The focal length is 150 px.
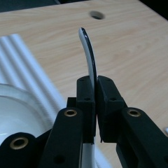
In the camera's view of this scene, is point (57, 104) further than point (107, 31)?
No

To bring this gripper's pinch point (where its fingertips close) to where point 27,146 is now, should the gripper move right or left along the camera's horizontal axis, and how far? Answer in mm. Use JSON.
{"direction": "left", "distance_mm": 27}

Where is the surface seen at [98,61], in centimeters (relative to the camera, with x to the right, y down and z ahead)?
(3.2, -5.0, 34.5)

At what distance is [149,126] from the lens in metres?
0.07

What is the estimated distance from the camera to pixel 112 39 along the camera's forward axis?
1.336 feet

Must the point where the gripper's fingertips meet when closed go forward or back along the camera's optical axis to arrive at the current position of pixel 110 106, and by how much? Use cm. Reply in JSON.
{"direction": "back", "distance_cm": 3.4}

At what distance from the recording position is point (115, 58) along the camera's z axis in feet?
1.20

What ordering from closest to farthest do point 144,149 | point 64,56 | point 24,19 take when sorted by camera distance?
point 144,149, point 64,56, point 24,19

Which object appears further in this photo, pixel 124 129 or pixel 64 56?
pixel 64 56

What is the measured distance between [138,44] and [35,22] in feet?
0.91

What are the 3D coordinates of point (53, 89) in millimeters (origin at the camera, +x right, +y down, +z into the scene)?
(-56, 11, 278)

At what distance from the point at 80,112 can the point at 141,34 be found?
0.45m

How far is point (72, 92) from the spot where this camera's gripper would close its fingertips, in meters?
0.17

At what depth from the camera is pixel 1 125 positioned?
20.5cm

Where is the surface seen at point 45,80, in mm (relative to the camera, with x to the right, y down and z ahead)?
(-72, -6, 285)

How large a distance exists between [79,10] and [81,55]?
0.633ft

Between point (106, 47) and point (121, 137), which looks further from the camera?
point (106, 47)

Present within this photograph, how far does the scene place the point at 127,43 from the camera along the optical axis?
412mm

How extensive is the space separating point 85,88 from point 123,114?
2.9cm

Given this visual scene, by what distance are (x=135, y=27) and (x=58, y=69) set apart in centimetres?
29.9

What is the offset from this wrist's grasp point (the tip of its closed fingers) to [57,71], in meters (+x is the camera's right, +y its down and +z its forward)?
(-0.060, -0.034, 0.192)

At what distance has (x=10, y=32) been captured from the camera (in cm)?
34.3

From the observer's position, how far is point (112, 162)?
226mm

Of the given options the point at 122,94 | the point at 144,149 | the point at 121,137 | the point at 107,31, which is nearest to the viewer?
the point at 144,149

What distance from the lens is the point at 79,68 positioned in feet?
1.06

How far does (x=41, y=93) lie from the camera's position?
26.8 centimetres

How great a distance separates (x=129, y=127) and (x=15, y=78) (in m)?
0.26
